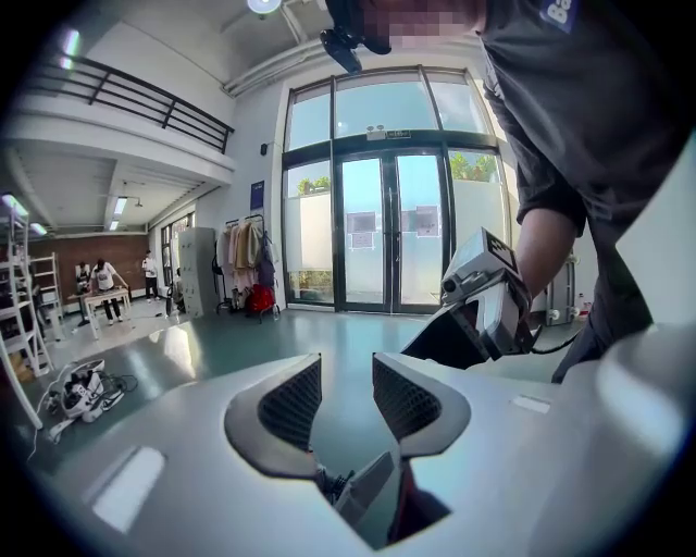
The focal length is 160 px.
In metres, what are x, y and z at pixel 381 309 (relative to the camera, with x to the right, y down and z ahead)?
(0.497, 0.529, 2.408)

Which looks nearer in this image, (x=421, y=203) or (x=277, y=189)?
(x=421, y=203)

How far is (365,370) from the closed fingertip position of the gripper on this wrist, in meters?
1.38

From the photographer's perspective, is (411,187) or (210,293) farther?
(210,293)

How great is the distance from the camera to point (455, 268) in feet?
0.65

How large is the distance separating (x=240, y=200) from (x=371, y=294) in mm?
2729

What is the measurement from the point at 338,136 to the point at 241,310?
10.681 feet

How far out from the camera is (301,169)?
7.990 feet

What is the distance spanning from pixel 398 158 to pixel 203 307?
4.06 m

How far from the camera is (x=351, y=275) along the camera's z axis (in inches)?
96.92

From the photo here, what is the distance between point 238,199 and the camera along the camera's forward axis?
7.993 ft

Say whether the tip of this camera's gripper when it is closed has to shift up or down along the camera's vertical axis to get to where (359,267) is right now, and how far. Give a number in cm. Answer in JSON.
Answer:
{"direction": "up", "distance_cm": 16.3}

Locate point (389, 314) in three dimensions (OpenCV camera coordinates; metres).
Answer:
(0.618, 0.602, 2.349)

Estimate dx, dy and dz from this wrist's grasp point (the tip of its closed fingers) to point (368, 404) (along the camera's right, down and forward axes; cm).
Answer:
(12.3, 80.0, 79.7)

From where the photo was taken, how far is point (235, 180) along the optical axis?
2.41 metres

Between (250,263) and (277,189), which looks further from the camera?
(277,189)

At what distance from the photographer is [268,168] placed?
2.23 meters

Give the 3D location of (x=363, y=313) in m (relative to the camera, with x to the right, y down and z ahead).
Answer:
(0.238, 0.601, 2.447)

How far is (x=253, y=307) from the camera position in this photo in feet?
7.07

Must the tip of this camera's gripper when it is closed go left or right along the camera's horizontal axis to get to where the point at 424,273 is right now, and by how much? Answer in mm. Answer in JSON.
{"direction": "right", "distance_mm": 1069}

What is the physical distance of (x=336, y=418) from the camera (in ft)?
2.61

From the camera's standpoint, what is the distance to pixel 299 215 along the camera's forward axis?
255.1 centimetres

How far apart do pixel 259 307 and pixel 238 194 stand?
2027mm

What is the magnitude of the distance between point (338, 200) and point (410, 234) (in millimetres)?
1160

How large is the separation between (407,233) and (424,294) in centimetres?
90.4
